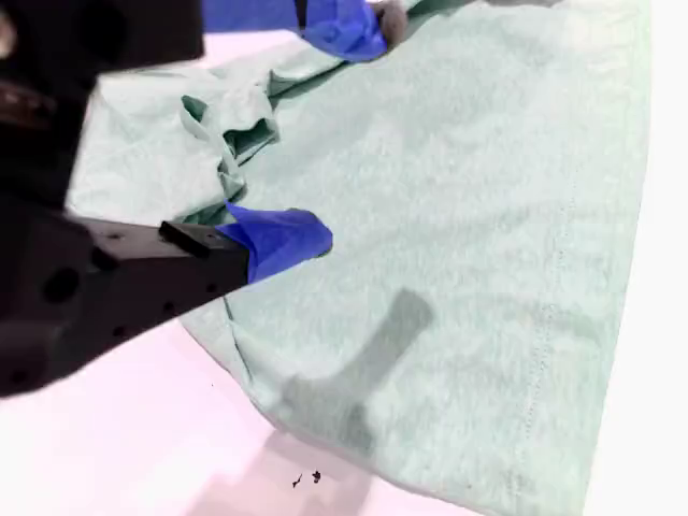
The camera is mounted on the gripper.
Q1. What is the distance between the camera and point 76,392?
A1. 19.1 centimeters.

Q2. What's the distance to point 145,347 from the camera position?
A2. 19.2 centimeters from the camera.

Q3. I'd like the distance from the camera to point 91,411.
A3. Roughly 18.6 centimeters.

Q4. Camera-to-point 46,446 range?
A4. Around 18.4 centimeters.

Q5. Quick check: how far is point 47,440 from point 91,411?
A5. About 2.0 centimeters apart.

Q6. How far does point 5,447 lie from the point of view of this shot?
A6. Point 5,447 sits about 18.9 centimeters away.

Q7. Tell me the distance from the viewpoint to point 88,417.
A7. 18.5 centimeters or so.

